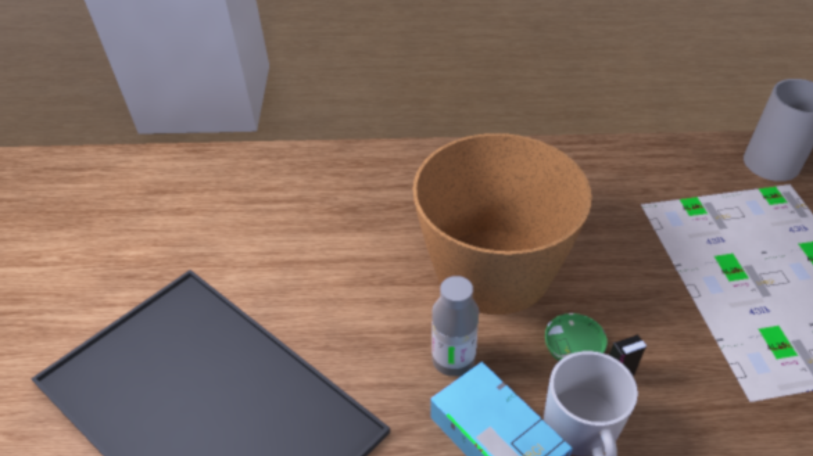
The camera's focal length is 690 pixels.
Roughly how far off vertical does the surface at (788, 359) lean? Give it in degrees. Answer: 90
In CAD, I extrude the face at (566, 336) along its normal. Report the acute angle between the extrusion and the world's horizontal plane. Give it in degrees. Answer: 90
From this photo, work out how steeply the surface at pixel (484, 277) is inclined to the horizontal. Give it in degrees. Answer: 79
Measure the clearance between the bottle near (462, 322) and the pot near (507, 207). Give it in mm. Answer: 27
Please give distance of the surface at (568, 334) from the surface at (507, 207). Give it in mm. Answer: 178
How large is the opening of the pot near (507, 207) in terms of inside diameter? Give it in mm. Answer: 177
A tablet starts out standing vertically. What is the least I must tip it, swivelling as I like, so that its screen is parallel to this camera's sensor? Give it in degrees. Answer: 45
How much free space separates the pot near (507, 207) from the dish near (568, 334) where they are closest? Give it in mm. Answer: 31
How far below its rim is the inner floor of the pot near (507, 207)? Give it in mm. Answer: 125
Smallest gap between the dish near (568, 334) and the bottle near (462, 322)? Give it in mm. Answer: 76
